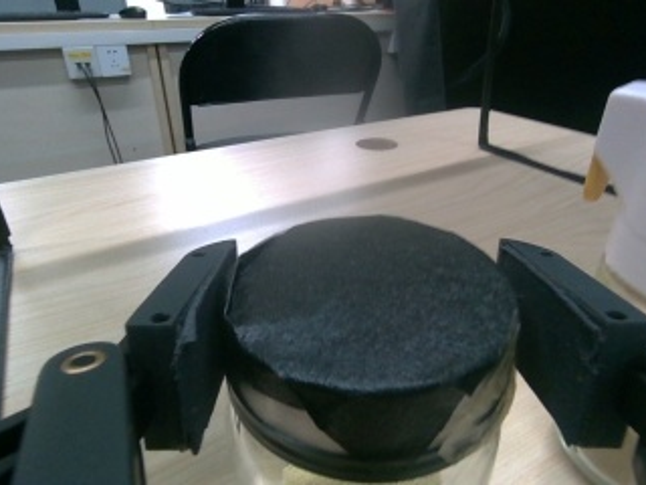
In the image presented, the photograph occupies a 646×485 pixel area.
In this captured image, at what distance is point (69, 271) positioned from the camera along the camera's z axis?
11.18 inches

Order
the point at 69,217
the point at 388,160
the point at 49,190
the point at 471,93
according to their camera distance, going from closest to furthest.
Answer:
1. the point at 69,217
2. the point at 49,190
3. the point at 388,160
4. the point at 471,93

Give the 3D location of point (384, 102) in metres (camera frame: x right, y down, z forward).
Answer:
(0.251, -0.573, 1.786)

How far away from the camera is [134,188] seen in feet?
1.327

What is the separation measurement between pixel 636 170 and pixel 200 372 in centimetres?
12.1

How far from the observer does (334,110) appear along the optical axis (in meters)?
1.658

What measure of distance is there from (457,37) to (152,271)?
1.430 meters

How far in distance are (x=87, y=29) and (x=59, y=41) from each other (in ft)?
0.272

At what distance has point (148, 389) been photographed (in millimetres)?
68

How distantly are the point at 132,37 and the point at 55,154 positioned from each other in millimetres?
418

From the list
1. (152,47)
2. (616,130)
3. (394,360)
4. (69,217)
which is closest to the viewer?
(394,360)

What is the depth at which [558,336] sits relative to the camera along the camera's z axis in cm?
7.5

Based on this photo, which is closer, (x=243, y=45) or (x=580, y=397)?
(x=580, y=397)

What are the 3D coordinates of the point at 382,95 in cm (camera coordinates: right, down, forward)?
(24.1, -59.3, 177.2)

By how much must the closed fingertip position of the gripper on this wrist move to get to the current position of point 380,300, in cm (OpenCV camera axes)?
(-0.1, 0.2, -3.8)

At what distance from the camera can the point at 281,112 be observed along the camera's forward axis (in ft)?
5.064

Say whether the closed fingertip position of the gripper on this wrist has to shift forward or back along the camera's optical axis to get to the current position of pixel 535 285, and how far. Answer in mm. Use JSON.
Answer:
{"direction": "back", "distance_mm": 32}

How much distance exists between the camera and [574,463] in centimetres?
16.1

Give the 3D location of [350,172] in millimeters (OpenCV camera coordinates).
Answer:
(27, -69, 436)

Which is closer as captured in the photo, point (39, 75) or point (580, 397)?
point (580, 397)

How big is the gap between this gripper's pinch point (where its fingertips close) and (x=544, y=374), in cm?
4.8

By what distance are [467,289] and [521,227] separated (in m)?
0.282

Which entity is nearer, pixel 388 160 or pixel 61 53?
pixel 388 160

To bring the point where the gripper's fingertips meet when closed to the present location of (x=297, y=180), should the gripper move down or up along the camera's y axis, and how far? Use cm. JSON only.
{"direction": "up", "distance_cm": 6.6}

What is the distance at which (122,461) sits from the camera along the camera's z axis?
0.048 m

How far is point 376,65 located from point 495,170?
0.639 meters

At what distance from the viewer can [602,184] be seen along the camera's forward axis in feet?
0.451
